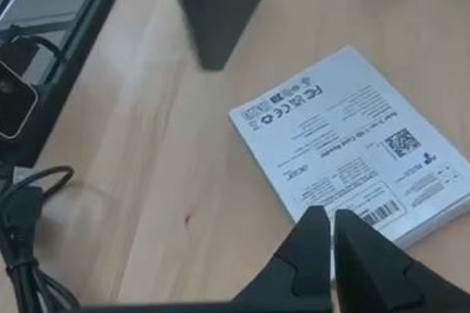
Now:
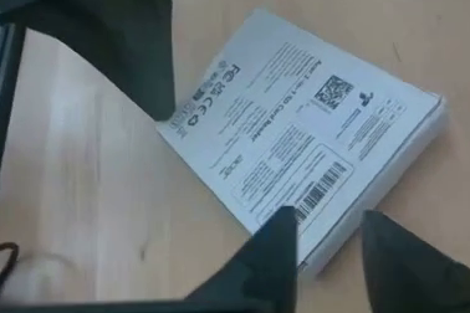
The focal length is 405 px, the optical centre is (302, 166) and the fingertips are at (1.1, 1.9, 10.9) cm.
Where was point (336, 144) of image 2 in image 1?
[395, 186]
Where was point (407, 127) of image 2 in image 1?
[457, 193]
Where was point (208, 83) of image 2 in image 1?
[288, 92]
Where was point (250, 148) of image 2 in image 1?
[317, 162]
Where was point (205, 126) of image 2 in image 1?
[278, 128]
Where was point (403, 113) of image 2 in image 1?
[457, 181]
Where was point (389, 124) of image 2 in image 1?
[444, 186]
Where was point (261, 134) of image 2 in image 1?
[330, 154]
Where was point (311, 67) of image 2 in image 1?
[387, 115]
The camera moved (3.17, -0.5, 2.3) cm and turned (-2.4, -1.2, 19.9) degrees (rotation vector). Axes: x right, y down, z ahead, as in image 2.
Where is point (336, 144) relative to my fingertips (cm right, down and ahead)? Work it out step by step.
Match in image 1: (395, 186)
Lens distortion: small
Without the rotation = (395, 186) rotated by (2.4, 1.2, -19.9) degrees = (402, 135)
Parallax in x = 402 - 336 = 66 px
Pixels from centre = 402 - 302 = 100 px
Depth = (focal length * move right - pixels from centre * move ahead) / parallax = (405 * 3.17 - 100 * 2.3) / 66 = (1283.85 - 230) / 66 = 1053.85 / 66 = 16.0 cm
Right of the camera = (x - centre x) * depth / focal length = (336 - 302) * 16.0 / 405 = 1.3 cm
Down from the camera = (y - centre y) * depth / focal length = (144 - 166) * 16.0 / 405 = -0.9 cm
From the fingertips = (right, down, depth) - fingertips = (1.3, -0.9, 16.0) - (1.1, 1.9, 10.9) = (0.2, -2.8, 5.1) cm
Would the fingertips close on that exact spot? no
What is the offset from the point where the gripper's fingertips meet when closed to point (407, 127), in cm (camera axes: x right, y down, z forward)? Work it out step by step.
Match in image 1: (457, 193)
Lens distortion: small
Without the rotation = (457, 193) rotated by (2.4, 1.2, -19.9) degrees = (464, 120)
Parallax in x = 464 - 407 = 57 px
Pixels from centre = 464 - 302 = 162 px
Depth = (focal length * move right - pixels from centre * move ahead) / parallax = (405 * 3.17 - 162 * 2.3) / 57 = (1283.85 - 372.6) / 57 = 911.25 / 57 = 16.0 cm
Right of the camera = (x - centre x) * depth / focal length = (407 - 302) * 16.0 / 405 = 4.1 cm
Down from the camera = (y - centre y) * depth / focal length = (127 - 166) * 16.0 / 405 = -1.5 cm
From the fingertips = (right, down, depth) - fingertips = (4.1, -1.5, 16.0) - (1.1, 1.9, 10.9) = (3.0, -3.4, 5.1) cm
Would the fingertips close on that exact spot? no
